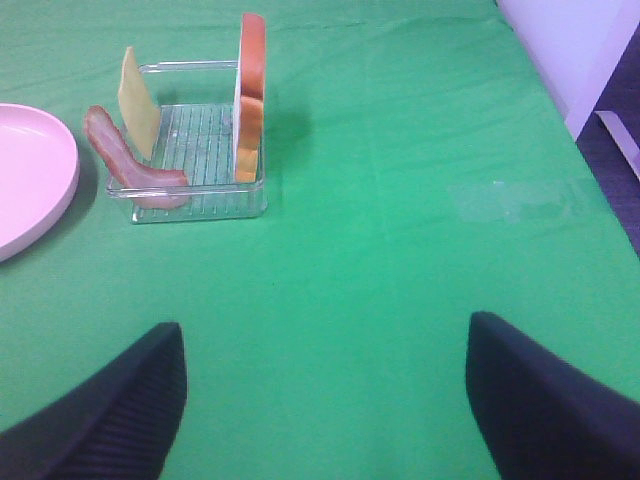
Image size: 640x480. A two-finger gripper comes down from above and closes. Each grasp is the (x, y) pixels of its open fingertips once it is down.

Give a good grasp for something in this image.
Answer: [[108, 97], [157, 95]]

